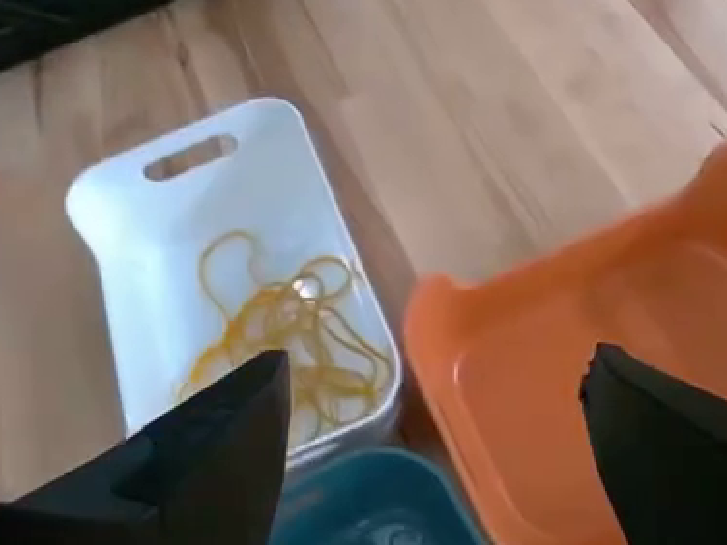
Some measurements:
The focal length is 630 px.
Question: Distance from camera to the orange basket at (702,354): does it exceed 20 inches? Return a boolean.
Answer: False

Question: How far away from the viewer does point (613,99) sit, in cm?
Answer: 41.1 centimeters

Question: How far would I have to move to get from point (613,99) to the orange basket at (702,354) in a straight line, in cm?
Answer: 18.1 centimeters

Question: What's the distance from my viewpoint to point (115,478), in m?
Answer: 0.064 meters

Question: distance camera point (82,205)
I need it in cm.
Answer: 35.5 centimeters

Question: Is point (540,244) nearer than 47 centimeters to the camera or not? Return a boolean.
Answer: True

